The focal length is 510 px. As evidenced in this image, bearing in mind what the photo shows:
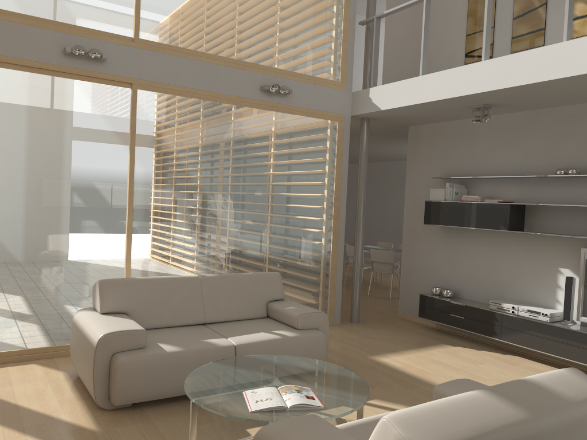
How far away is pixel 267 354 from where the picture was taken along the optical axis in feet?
13.7

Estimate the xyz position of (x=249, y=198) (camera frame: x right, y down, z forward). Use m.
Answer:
(-0.51, -0.24, 5.78)

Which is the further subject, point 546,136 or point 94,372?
point 546,136

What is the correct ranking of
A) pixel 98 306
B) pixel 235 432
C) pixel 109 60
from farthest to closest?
pixel 109 60
pixel 98 306
pixel 235 432

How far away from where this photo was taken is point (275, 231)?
6.00 m

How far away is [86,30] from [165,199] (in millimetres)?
1752

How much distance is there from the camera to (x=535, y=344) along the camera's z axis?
5227 mm

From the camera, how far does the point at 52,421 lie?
11.2 feet

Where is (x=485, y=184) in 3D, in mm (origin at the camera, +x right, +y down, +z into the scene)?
(2309, -423, 6103)

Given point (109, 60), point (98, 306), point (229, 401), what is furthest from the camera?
point (109, 60)

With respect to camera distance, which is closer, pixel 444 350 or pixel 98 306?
pixel 98 306

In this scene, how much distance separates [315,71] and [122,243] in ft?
10.00

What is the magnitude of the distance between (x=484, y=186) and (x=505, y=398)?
14.8ft

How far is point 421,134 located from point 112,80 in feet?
13.3

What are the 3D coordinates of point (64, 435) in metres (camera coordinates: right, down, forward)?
(-1.46, 1.38, 3.25)

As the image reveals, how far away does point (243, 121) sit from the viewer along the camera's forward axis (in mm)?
5691

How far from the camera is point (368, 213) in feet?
44.2

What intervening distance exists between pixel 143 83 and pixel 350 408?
12.2ft

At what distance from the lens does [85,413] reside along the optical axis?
3.58 meters

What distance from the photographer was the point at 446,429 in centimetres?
173

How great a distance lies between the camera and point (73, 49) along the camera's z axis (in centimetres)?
455

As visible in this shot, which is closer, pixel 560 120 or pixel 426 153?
pixel 560 120

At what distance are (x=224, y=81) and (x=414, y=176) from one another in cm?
301
